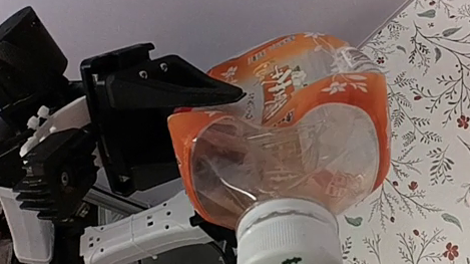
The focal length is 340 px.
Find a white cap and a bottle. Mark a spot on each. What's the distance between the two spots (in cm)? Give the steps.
White cap: pixel (290, 257), depth ≈ 7.9 cm
Bottle: pixel (275, 162), depth ≈ 12.0 cm
Gap in the image plane ≈ 1.9 cm
Depth gap = 12.0 - 7.9 = 4.1 cm
Distance = √(gap in the image plane² + depth gap²) = √(1.9² + 4.1²) = 4.5 cm
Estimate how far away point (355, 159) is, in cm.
12.1
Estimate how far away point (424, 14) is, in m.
0.513
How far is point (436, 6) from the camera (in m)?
0.504
